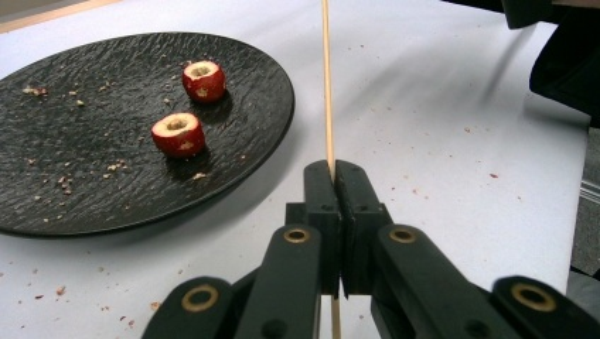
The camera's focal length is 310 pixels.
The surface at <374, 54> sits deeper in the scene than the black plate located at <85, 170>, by 127 millimetres.
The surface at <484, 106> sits 246 millimetres from the camera.
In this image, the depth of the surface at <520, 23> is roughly 217 millimetres.
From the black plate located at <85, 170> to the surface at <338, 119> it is 167 millimetres.
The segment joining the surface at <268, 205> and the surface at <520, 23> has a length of 219 millimetres.
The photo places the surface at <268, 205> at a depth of 175 millimetres.
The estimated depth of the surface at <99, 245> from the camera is 156 millimetres.
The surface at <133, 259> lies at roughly 151 millimetres from the camera.
